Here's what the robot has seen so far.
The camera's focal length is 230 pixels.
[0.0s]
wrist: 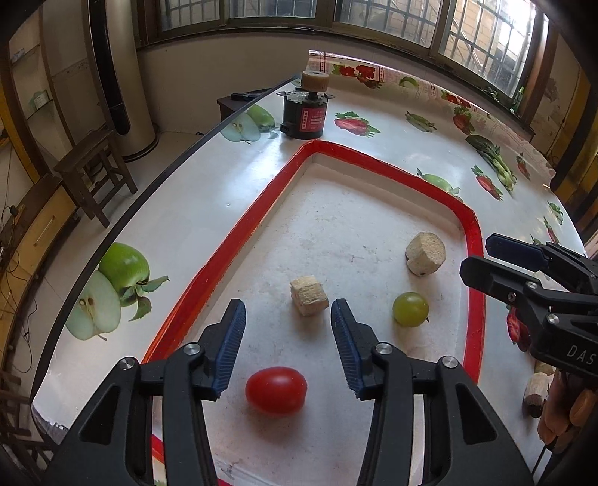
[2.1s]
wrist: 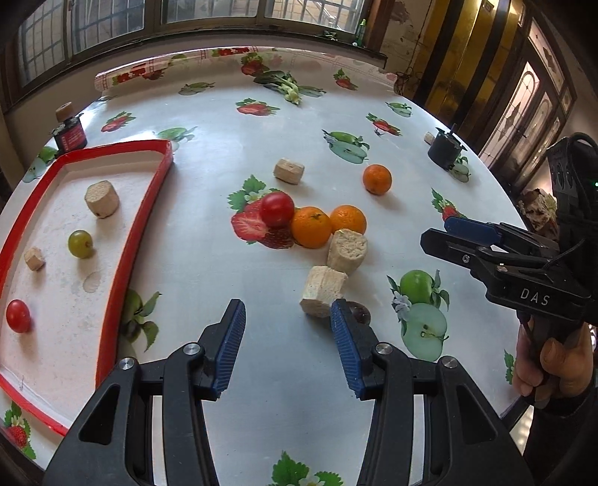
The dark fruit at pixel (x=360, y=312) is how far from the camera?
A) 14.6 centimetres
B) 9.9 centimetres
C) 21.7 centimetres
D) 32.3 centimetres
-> A
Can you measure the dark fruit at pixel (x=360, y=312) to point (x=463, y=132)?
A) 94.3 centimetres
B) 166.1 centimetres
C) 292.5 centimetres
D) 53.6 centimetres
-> B
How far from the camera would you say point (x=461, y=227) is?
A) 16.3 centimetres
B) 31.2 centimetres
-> A
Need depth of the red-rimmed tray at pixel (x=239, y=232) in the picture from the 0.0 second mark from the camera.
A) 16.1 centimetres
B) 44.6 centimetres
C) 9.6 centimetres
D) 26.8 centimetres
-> A
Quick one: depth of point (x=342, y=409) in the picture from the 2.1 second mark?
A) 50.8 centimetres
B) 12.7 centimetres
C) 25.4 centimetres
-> B
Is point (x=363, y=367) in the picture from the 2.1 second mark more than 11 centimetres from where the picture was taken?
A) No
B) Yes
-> A
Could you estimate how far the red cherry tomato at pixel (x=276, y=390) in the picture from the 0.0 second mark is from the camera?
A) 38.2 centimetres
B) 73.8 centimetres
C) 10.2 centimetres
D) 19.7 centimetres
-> C
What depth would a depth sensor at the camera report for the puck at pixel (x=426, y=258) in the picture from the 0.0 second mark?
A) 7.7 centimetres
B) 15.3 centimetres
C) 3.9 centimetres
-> B
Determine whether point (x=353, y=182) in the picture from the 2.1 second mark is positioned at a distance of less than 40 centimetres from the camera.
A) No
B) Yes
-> B
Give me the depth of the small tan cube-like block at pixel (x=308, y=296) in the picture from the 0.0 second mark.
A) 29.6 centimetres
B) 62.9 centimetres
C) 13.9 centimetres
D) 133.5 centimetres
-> C
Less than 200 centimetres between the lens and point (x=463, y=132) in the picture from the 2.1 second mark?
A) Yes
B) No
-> A
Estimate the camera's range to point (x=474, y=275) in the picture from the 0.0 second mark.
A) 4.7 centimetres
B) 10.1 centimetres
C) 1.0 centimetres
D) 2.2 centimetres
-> B
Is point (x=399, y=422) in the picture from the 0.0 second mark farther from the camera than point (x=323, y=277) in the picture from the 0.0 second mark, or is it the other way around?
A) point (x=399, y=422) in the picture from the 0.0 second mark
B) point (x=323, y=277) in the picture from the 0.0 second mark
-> B
